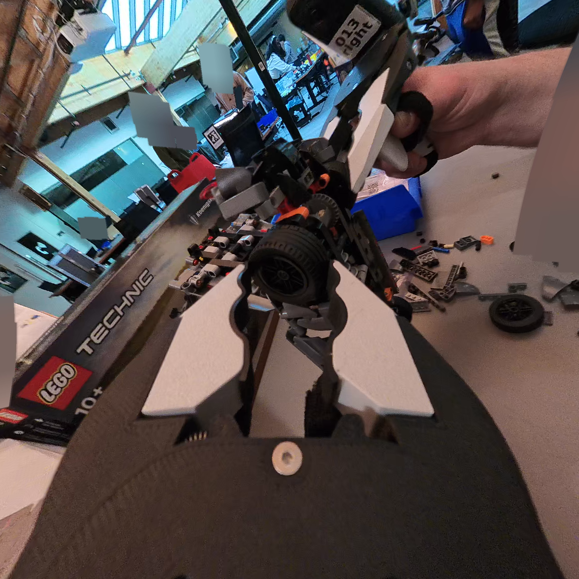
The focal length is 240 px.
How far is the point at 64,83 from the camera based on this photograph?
12.958 feet

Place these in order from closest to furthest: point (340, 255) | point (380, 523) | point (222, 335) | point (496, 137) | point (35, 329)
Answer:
1. point (380, 523)
2. point (222, 335)
3. point (340, 255)
4. point (496, 137)
5. point (35, 329)

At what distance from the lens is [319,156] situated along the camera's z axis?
7.07 inches

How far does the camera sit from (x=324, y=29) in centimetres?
21.5

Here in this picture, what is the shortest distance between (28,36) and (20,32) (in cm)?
8.6

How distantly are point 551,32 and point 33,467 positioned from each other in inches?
96.91

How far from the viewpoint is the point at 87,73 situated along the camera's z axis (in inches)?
195.14

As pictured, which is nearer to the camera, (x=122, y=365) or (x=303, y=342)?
(x=303, y=342)

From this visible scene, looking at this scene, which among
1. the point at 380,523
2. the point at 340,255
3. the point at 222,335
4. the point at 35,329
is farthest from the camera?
the point at 35,329

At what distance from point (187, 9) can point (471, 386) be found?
24.843ft

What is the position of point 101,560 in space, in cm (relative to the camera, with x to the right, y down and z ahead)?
(-2.9, 4.2, 3.8)

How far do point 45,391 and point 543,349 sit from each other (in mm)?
483

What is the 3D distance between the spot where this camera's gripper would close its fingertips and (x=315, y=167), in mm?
84

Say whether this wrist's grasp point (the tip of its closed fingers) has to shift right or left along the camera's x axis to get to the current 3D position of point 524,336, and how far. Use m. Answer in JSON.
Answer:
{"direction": "right", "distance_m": 0.246}

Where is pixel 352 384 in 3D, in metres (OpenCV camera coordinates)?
(0.017, 0.026, 0.067)

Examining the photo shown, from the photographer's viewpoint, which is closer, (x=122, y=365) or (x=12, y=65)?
(x=122, y=365)

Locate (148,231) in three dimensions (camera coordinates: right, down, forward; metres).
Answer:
(-0.212, -0.088, 0.367)

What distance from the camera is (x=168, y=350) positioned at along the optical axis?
0.078 meters

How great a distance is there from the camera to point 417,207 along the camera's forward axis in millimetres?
395

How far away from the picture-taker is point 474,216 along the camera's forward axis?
0.386 metres

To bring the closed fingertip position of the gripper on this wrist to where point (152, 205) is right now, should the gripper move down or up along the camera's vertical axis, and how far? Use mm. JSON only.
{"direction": "up", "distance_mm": 1261}

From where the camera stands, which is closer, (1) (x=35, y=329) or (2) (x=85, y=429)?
(2) (x=85, y=429)

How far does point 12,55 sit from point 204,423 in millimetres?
6325

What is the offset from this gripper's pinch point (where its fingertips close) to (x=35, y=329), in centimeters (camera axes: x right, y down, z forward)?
(-152.7, 25.8, 131.0)

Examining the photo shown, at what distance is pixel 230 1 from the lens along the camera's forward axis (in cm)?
102.1

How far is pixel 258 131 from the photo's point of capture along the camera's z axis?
2209 mm

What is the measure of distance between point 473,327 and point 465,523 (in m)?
0.307
